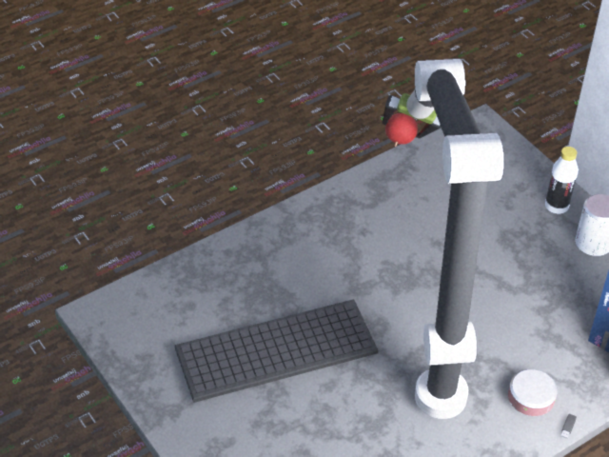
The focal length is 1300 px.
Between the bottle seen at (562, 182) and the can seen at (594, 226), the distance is 12 centimeters.
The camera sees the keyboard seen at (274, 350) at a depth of 242 centimeters.
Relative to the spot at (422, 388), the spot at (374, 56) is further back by 207 centimeters.
